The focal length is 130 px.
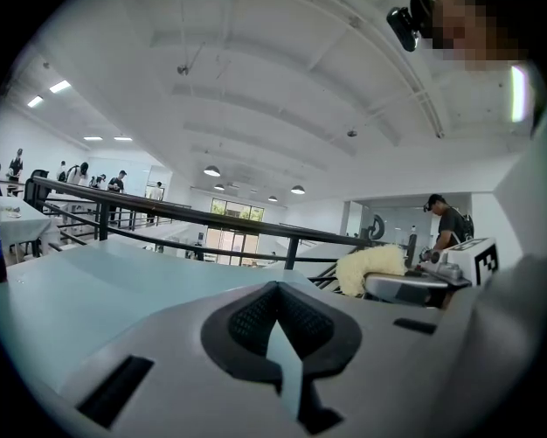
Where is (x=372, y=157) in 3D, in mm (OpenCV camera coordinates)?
(3012, -1857, 3240)

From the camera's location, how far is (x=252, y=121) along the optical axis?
3215 mm

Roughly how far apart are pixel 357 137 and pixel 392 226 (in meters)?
3.434

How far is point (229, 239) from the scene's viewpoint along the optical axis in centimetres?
739.7

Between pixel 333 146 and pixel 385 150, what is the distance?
158.3 cm

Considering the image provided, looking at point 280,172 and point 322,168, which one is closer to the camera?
point 322,168

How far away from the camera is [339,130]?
300.0cm

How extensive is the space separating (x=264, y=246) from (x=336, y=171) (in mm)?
5176

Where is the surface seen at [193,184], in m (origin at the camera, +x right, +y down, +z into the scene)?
(-4.133, -1.801, 6.117)

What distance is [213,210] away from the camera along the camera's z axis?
6.392 meters

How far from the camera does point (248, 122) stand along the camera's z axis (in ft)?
10.850

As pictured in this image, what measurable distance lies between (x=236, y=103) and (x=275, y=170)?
3.291 m

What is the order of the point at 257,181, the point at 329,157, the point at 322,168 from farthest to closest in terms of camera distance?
the point at 257,181 > the point at 322,168 > the point at 329,157

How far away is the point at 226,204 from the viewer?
6528mm

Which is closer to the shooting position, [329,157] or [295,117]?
[295,117]

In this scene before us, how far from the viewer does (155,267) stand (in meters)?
0.471

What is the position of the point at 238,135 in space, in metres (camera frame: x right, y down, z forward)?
(-1.183, -2.800, 3.892)

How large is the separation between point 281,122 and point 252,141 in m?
1.342

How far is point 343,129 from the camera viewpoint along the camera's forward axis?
114.66 inches

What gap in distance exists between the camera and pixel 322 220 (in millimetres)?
5205

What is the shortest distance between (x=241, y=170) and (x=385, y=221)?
6.558 metres

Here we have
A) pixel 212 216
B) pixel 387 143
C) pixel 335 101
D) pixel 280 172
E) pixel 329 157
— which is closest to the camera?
pixel 212 216

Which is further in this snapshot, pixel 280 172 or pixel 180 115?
pixel 280 172
